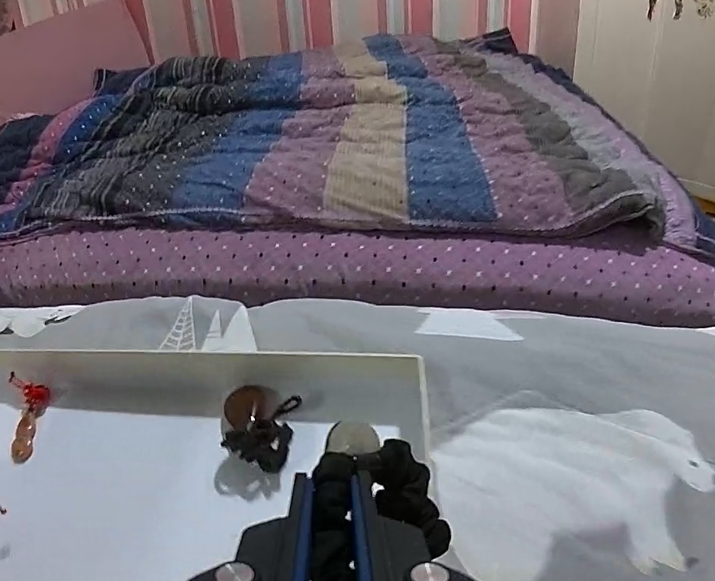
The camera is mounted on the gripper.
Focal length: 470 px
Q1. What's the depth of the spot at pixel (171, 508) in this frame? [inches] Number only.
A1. 8.3

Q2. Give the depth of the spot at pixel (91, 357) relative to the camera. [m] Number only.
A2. 0.253

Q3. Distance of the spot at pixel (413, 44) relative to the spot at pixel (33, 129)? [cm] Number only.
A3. 163.1

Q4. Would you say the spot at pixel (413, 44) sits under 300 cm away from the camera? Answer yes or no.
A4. Yes.

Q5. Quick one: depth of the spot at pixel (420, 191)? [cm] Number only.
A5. 88.2

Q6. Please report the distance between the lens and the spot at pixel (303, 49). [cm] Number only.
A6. 237.4

